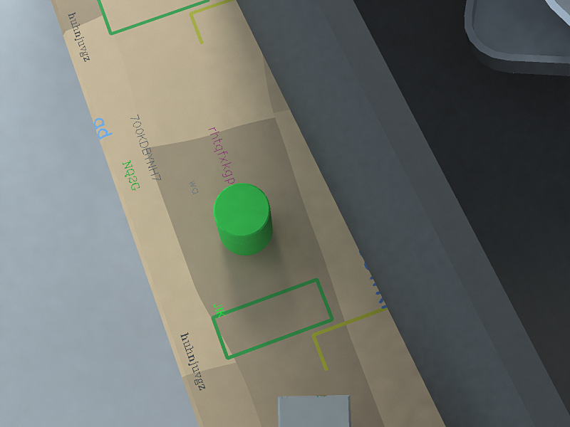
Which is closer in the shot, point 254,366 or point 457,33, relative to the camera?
point 254,366

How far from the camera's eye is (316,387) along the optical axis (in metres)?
0.546

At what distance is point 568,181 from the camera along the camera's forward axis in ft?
1.857

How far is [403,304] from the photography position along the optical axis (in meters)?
0.507

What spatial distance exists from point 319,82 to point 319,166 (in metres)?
0.100

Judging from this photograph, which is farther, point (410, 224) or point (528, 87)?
point (528, 87)

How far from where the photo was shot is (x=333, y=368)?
0.548 m

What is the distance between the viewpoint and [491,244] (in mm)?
559

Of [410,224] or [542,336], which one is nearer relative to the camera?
[410,224]

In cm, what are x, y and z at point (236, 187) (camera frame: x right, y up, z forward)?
(-2.1, 1.1, 53.8)

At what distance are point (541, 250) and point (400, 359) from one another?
0.079 metres

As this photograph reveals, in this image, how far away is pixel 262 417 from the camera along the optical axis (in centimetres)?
54.3

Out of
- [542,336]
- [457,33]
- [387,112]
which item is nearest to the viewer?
[387,112]

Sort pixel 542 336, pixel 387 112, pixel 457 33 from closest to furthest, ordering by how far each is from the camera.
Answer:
pixel 387 112, pixel 542 336, pixel 457 33

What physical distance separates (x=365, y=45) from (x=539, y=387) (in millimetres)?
122

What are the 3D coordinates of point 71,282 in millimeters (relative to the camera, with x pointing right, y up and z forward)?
(-223, -72, 1310)

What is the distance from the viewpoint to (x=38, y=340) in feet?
4.243

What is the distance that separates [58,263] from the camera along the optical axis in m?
1.316

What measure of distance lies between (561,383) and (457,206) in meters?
0.180

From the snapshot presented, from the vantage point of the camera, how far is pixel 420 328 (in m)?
0.494

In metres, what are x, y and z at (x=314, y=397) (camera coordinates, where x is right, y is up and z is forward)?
(0.011, -0.066, 0.453)

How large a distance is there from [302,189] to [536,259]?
0.109m

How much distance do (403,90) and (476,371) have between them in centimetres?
19.4
